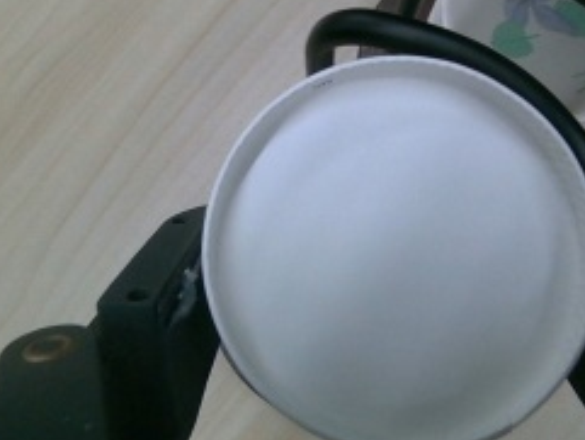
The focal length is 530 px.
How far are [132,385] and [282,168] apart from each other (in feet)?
0.119

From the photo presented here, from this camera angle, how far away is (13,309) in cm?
21.9

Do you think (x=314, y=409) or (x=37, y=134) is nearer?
(x=314, y=409)

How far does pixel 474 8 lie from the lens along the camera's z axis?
14.2 centimetres

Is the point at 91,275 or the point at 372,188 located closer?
the point at 372,188

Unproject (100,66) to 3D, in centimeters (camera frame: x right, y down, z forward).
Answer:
(-8.2, -6.6, 22.9)

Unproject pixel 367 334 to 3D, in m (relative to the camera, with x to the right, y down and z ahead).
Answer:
(0.011, 0.016, 0.075)

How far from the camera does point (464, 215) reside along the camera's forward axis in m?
0.074

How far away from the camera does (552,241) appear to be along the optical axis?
73 mm

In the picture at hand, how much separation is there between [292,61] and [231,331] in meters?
0.170

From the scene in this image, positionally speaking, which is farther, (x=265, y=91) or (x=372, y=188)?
(x=265, y=91)

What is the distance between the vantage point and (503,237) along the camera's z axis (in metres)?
0.073

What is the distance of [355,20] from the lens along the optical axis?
8.0 centimetres

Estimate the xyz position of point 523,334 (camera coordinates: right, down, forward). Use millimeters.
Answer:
(33, 16, 73)

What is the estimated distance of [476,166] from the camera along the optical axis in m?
0.074

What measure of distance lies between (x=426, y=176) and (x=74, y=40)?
20.6 centimetres

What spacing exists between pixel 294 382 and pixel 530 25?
0.104m

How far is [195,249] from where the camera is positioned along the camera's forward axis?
8.7cm

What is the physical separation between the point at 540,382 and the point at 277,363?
0.037 metres

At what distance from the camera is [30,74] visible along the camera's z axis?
9.06 inches
